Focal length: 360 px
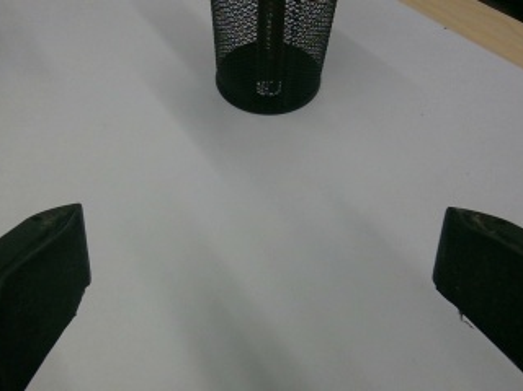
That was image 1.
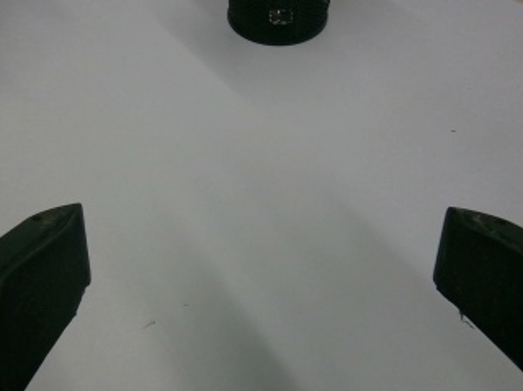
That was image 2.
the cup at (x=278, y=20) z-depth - 263 millimeters
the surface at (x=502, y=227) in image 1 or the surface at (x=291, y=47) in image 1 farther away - the surface at (x=291, y=47) in image 1
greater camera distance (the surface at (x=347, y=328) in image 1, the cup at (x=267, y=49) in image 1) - the cup at (x=267, y=49) in image 1
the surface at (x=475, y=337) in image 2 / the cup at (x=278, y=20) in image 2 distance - 232 millimeters
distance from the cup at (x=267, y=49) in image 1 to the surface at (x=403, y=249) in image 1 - 144 millimeters
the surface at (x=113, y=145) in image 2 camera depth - 221 millimeters
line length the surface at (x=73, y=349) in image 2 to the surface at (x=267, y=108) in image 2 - 182 millimeters
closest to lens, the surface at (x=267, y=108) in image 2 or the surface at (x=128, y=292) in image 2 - the surface at (x=128, y=292) in image 2
